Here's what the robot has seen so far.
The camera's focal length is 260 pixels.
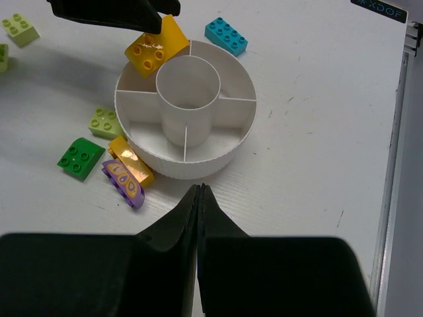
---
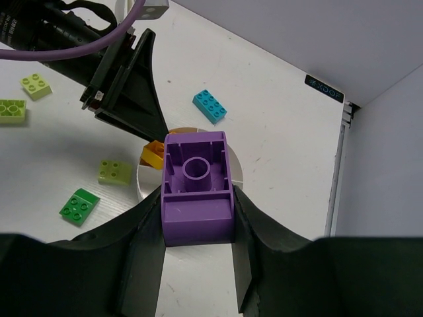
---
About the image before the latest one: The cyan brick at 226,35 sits 0.392 metres from the camera.
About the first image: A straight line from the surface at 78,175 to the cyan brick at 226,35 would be 0.289 metres long.
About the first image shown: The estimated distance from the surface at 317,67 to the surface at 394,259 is 0.307 metres.
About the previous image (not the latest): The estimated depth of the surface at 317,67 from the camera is 0.421 metres.
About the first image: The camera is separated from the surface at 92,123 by 0.328 metres.
